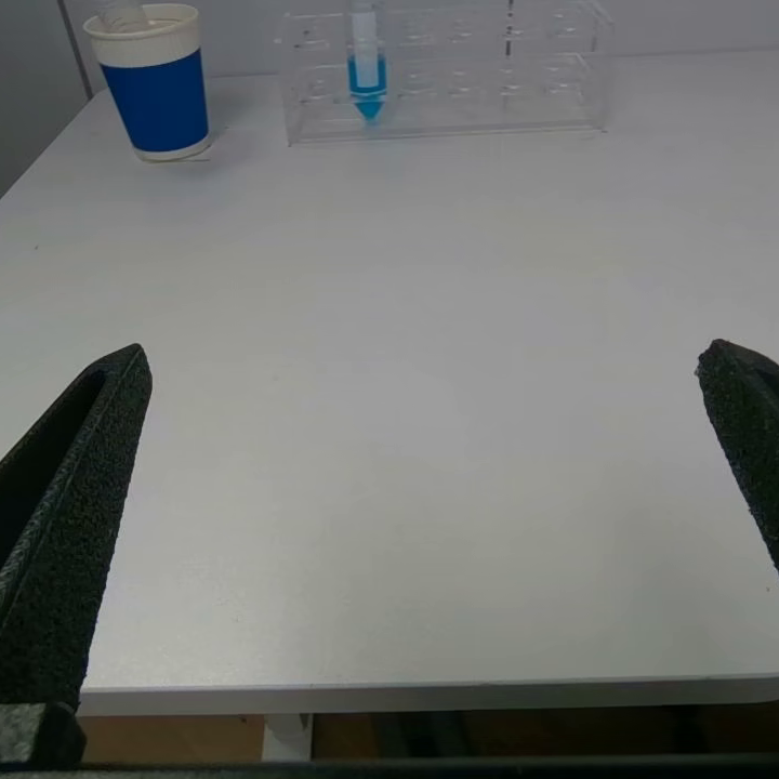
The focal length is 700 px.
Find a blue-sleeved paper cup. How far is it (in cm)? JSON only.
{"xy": [152, 57], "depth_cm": 46.4}
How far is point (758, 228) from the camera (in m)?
0.40
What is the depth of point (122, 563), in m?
0.25
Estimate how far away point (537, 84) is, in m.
0.57
